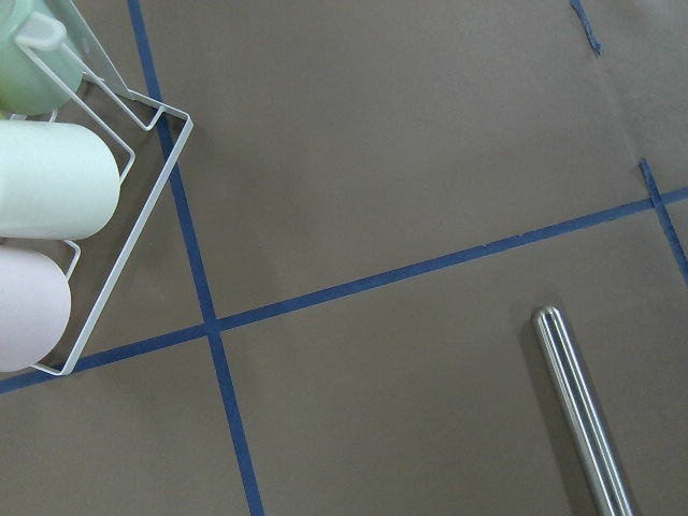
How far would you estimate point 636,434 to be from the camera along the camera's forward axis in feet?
1.326

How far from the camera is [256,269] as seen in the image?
15.98 inches

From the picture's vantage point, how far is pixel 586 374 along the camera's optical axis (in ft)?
1.346

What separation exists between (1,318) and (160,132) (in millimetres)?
212

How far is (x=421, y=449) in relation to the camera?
1.278 ft

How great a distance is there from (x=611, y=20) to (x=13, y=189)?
0.517 metres

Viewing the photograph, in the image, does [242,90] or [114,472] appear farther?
[242,90]

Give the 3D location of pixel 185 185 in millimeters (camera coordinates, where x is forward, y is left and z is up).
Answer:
(414, 132, 63)

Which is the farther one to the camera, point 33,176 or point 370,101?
point 370,101

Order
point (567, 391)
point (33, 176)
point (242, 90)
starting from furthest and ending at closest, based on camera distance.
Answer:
point (242, 90)
point (567, 391)
point (33, 176)

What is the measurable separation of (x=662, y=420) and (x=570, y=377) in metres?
0.087

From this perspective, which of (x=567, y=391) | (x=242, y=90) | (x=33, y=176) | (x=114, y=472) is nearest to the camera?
(x=33, y=176)

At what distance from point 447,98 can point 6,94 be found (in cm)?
33.4

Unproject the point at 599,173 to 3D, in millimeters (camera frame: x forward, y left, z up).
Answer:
(445, -227, 78)

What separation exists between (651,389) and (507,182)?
0.209 m

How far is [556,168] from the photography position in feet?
1.454

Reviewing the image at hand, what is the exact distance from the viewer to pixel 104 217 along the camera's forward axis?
1.030 ft

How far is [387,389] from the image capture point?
15.59 inches

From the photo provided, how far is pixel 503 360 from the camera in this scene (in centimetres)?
40.7

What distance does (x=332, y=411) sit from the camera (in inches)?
15.35

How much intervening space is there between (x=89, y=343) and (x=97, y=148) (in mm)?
160

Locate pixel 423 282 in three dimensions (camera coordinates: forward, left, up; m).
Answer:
(0.415, -0.065, -0.018)

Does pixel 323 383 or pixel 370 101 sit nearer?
pixel 323 383
